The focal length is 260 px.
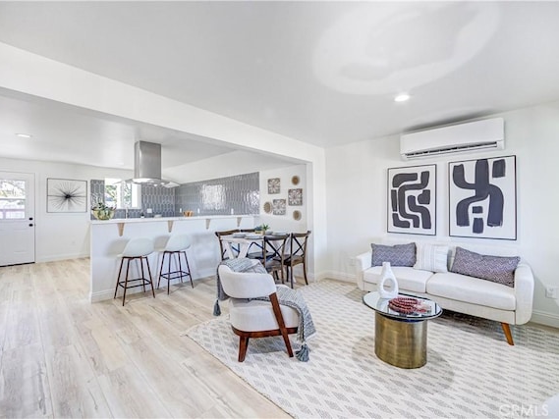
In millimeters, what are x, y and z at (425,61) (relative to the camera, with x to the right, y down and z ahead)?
(1139, -1150, 1987)

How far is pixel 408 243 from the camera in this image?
371cm

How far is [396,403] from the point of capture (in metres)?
1.73

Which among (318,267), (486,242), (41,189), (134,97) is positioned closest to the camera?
(134,97)

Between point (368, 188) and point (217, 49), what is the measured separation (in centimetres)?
317

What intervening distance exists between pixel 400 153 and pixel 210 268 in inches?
153

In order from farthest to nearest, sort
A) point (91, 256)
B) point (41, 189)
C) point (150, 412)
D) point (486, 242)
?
1. point (41, 189)
2. point (91, 256)
3. point (486, 242)
4. point (150, 412)

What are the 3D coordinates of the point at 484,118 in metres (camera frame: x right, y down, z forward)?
(2.54, -1.13, 3.14)

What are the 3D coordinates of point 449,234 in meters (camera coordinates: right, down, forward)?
(2.30, 0.33, 3.45)

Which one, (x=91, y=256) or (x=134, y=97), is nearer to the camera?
(x=134, y=97)

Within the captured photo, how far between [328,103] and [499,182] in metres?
2.26

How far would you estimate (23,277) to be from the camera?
16.8 feet

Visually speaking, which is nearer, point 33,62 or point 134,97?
point 33,62

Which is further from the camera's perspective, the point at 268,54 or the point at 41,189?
the point at 41,189

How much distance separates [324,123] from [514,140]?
223 centimetres

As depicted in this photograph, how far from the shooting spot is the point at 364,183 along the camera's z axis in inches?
170

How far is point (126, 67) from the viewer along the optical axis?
214 centimetres

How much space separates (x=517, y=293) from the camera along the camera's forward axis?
7.73 ft

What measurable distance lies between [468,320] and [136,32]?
4120mm

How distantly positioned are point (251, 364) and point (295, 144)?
3.18 m

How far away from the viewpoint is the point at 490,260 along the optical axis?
286 cm

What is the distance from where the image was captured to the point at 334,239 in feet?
15.6

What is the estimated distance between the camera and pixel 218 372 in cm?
212
